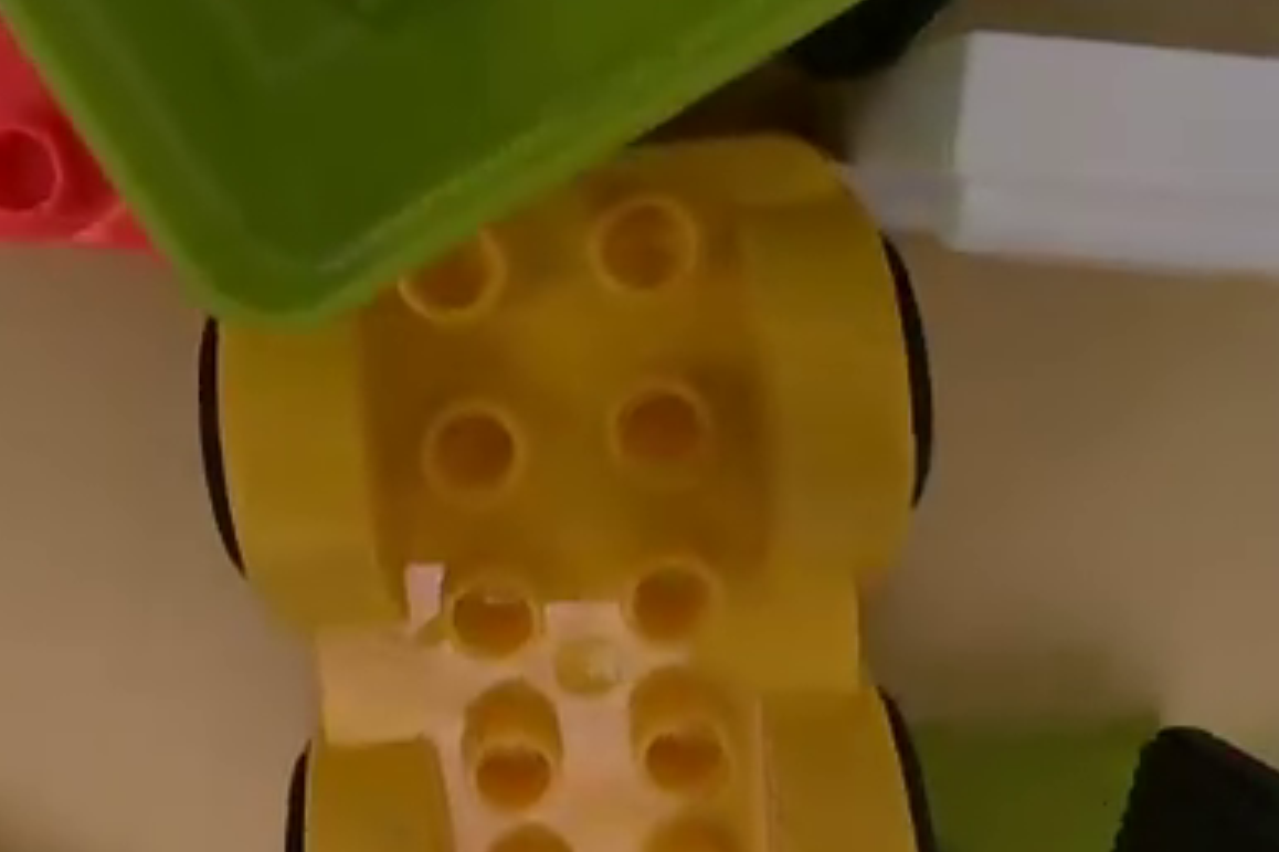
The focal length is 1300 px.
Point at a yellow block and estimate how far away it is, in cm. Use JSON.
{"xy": [571, 502], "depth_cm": 11.2}
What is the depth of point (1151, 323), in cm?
13.5
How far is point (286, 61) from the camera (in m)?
0.10
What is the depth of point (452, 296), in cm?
10.8
